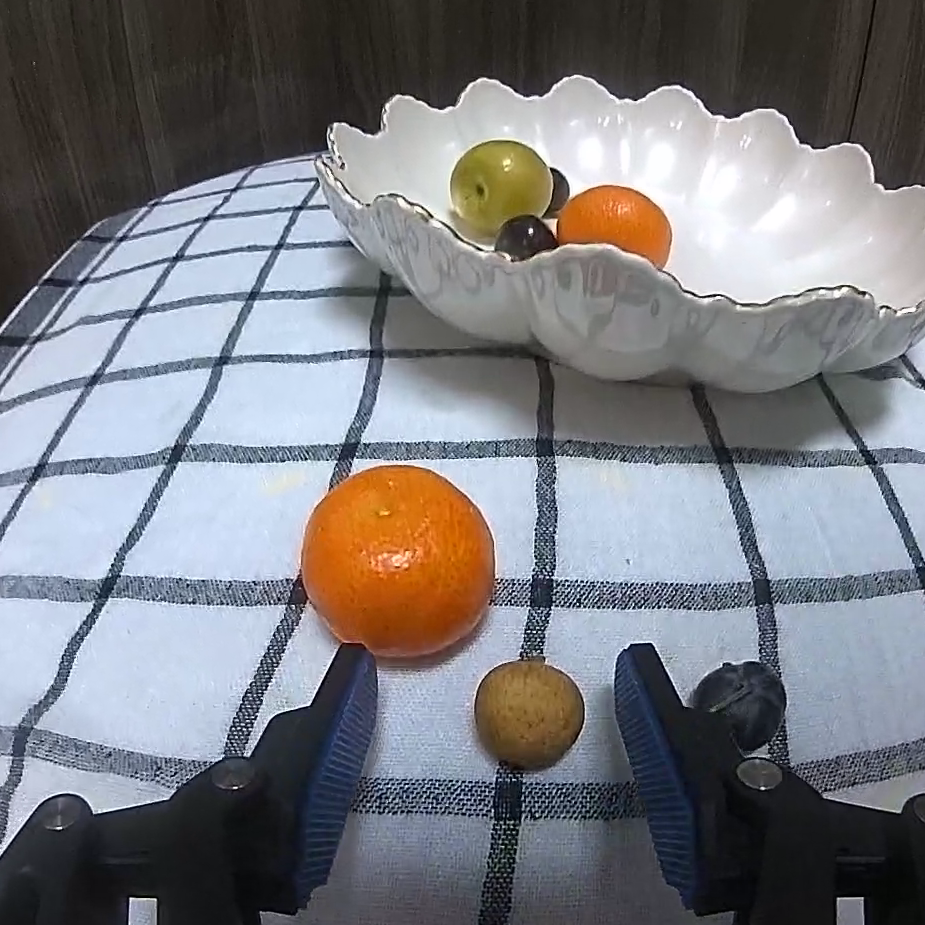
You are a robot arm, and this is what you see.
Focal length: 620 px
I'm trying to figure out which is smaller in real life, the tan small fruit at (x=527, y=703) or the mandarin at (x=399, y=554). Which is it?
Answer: tan small fruit
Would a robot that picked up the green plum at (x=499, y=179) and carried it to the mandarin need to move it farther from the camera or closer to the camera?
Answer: closer
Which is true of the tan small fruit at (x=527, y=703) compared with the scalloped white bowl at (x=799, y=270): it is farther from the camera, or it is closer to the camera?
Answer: closer
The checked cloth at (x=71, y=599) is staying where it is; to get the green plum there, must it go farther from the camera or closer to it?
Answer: closer
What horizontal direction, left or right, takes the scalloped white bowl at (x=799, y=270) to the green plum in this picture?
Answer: left
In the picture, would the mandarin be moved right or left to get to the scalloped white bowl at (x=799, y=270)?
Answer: right
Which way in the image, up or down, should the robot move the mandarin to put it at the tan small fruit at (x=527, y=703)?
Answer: down
